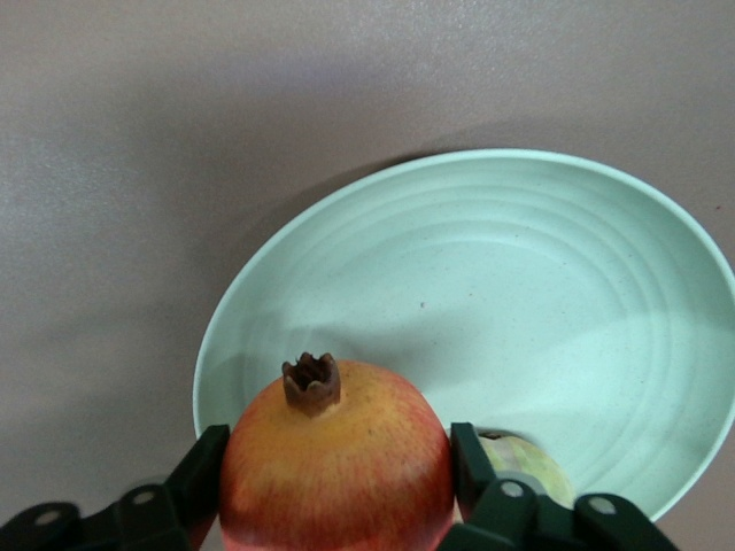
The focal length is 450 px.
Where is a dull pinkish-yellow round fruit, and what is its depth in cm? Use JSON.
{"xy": [338, 462], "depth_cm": 11.3}
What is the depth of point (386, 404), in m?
0.129
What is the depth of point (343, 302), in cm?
18.5
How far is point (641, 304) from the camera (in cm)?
18.6
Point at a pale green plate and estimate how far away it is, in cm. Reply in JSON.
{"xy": [544, 293], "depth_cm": 18.7}
